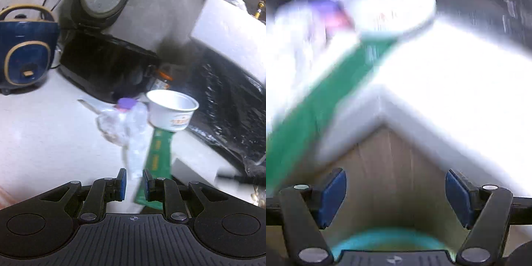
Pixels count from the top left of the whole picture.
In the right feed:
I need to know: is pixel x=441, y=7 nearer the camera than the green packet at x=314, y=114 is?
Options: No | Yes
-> No
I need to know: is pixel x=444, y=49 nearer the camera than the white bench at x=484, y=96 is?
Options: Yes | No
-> No
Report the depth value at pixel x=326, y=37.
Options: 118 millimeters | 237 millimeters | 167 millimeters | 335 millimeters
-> 335 millimeters
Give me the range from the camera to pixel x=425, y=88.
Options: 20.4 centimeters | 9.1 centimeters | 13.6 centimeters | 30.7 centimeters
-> 30.7 centimeters
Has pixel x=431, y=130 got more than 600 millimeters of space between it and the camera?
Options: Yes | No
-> No
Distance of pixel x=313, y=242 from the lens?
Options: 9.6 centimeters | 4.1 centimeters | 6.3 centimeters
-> 6.3 centimeters
